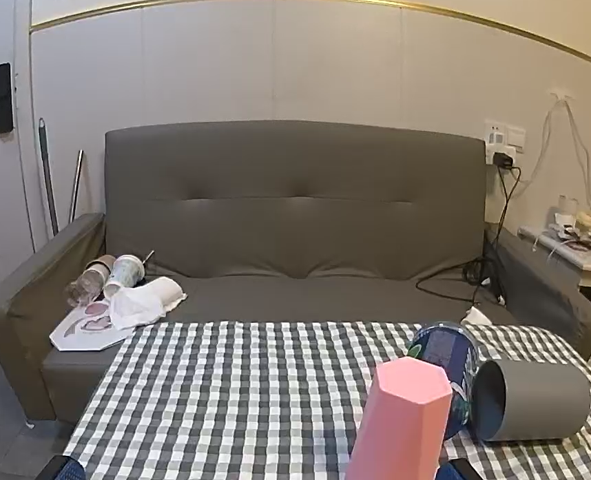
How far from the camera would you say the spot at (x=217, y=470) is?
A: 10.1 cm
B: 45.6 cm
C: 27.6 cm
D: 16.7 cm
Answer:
C
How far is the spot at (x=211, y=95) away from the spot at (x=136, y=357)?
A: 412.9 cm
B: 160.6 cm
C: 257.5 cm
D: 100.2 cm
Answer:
D
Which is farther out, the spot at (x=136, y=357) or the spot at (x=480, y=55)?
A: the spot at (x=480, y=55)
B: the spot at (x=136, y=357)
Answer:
A
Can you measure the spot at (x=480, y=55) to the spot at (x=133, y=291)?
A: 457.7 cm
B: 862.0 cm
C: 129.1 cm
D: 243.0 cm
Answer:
C
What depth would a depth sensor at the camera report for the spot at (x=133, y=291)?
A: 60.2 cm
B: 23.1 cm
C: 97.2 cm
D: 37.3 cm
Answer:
C
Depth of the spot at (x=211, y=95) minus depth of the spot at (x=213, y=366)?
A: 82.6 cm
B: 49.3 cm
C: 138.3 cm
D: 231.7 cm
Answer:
A
